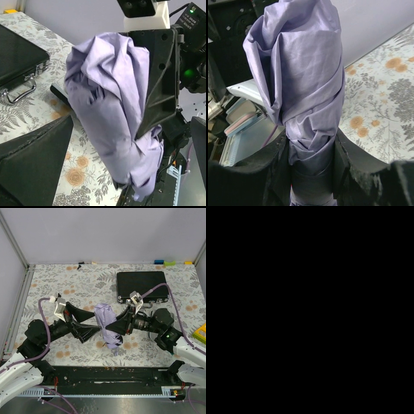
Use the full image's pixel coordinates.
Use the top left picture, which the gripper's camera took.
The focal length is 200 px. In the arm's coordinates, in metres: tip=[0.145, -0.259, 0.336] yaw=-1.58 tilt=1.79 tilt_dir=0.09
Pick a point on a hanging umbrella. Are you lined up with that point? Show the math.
Hanging umbrella: pixel (114, 112)
Where the gripper would land if lowered vertically: (121, 134)
Gap right in the image ≈ -0.014 m
Gap up in the image ≈ 0.000 m
Image right, in the arm's axes = (cos(yaw), sin(yaw)) = (cos(-1.58), sin(-1.58)) = (-0.009, -1.000)
Image up, in the arm's axes = (-sin(yaw), cos(yaw)) = (1.000, -0.009)
Move = gap right · image right + gap up · image up = -0.014 · (-0.009, -1.000) + 0.000 · (1.000, -0.009) = (0.000, 0.014) m
Target = tip + move = (0.145, -0.259) + (0.000, 0.014) = (0.145, -0.245) m
Distance to move = √(0.000² + 0.014²) = 0.014 m
Lined up (within 0.02 m)? 0.014 < 0.02, so yes
